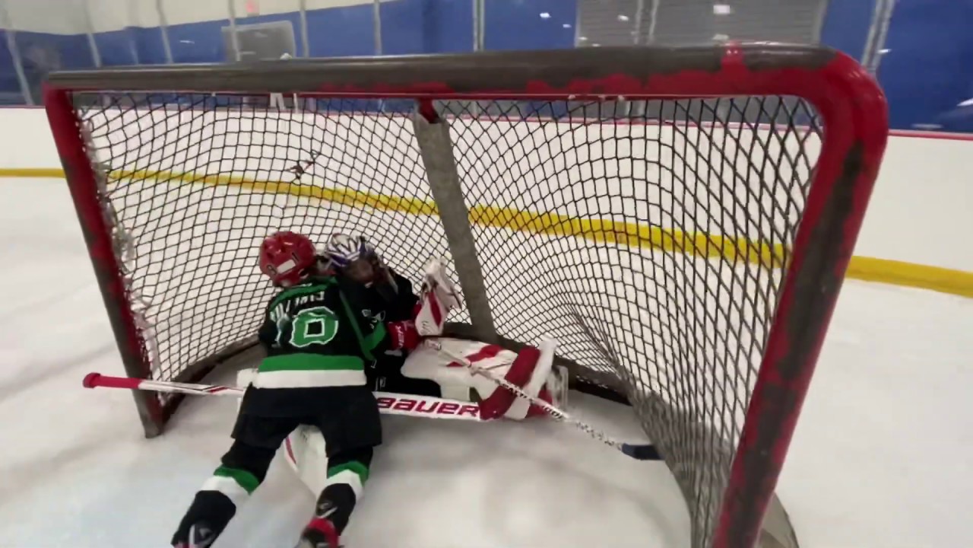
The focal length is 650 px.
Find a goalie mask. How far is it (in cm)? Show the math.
Position in the image: (360, 263)
Opposite edges: (329, 238), (397, 292)
Apparent size = sqrt((397 - 329)**2 + (292 - 238)**2) = 87 px
Actual size ~ 26.1 cm
Distance = focal length * actual size / apparent size = 650 * 26.1 / 87 = 195.0 cm
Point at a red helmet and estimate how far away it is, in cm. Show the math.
Position in the image: (287, 257)
Opposite edges: (260, 266), (315, 249)
Apparent size = sqrt((315 - 260)**2 + (266 - 249)**2) = 58 px
Actual size ~ 16.7 cm
Distance = focal length * actual size / apparent size = 650 * 16.7 / 58 = 187.2 cm
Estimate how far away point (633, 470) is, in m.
1.814
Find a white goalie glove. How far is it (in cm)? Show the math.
Position in the image: (435, 301)
Opposite edges: (430, 336), (441, 260)
Apparent size = sqrt((441 - 430)**2 + (336 - 260)**2) = 77 px
Actual size ~ 22.8 cm
Distance = focal length * actual size / apparent size = 650 * 22.8 / 77 = 192.5 cm
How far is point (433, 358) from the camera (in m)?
2.027
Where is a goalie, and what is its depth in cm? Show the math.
Position in the image: (424, 360)
Opposite edges: (240, 371), (565, 374)
Apparent size = sqrt((565 - 240)**2 + (374 - 371)**2) = 325 px
Actual size ~ 97.7 cm
Distance = focal length * actual size / apparent size = 650 * 97.7 / 325 = 195.4 cm
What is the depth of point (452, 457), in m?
1.887
